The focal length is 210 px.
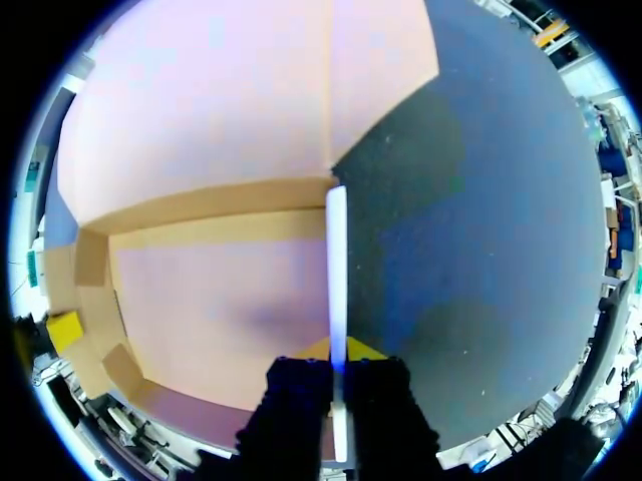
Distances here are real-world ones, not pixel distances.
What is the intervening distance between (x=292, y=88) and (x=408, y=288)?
5.34 inches

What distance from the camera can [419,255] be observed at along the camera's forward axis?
0.11 m

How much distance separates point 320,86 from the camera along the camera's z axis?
3.68 inches

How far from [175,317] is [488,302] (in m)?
0.21

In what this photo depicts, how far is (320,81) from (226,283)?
0.13m

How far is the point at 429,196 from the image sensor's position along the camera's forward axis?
0.340 feet

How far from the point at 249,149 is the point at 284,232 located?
52 mm

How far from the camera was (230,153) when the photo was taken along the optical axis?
9.7cm

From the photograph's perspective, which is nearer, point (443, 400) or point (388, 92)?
point (388, 92)

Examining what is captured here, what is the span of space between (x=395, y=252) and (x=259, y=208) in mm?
75

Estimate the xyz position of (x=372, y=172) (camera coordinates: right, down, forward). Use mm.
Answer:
(19, -44, 102)

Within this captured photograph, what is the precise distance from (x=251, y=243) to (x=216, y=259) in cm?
2.4

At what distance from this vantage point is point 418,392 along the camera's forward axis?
0.12 m

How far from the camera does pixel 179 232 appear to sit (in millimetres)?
103

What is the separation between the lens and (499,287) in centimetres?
11.1

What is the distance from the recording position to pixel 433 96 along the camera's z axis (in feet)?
0.32

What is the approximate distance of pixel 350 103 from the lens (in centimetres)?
9.4

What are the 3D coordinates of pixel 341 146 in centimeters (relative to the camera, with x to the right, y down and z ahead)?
(0.3, -5.8, 9.9)

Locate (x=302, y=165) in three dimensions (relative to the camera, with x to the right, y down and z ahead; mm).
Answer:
(-17, -47, 99)

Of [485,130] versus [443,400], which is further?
[443,400]
